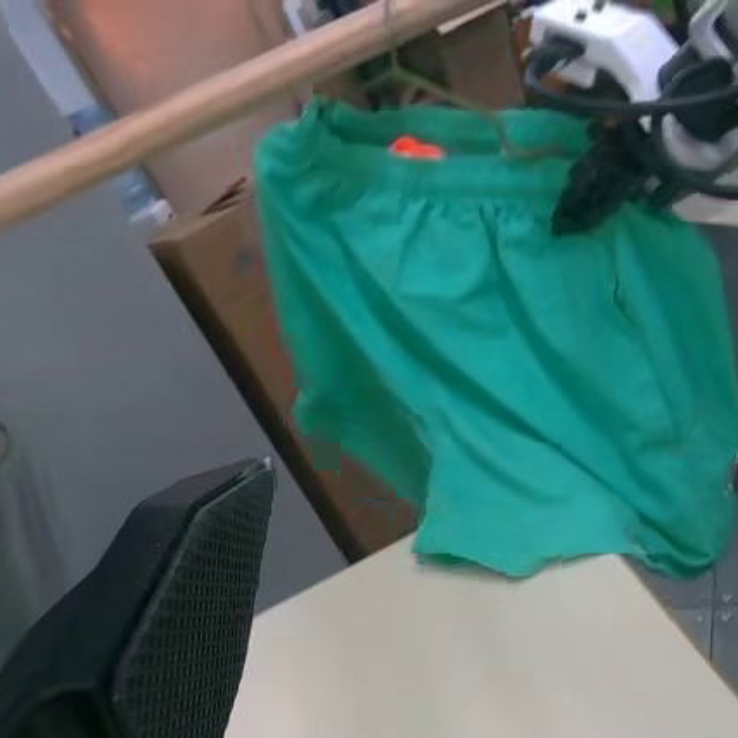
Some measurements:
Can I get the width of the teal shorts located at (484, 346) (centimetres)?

33.0 centimetres.

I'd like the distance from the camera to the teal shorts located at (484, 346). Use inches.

19.4 inches.

